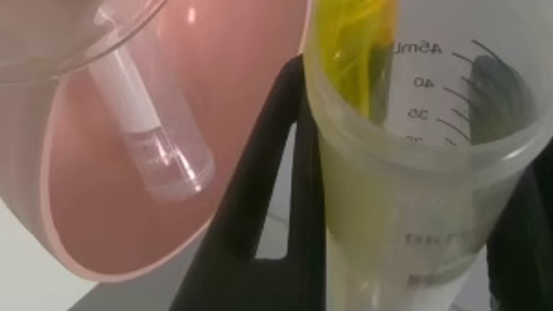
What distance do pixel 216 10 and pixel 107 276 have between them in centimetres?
12.2

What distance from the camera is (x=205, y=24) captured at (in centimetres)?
27.1

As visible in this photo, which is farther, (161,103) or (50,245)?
(161,103)

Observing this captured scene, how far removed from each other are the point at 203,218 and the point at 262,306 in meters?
0.188

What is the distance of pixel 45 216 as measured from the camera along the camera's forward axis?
0.170 metres

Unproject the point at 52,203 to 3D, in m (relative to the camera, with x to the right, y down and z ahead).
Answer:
(-0.078, 0.016, 0.224)

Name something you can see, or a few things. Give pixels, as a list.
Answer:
- yellow-pigment tube [430, 131]

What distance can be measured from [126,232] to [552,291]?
18.9 cm

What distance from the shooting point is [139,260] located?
0.231 m

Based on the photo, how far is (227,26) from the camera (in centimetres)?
27.3

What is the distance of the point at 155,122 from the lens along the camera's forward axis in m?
0.251

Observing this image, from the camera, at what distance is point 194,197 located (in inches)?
10.42

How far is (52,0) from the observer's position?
16.4 cm

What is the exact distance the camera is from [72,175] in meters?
0.245

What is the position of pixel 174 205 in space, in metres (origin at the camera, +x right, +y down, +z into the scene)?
(-0.041, 0.020, 0.258)

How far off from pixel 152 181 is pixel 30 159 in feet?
0.314
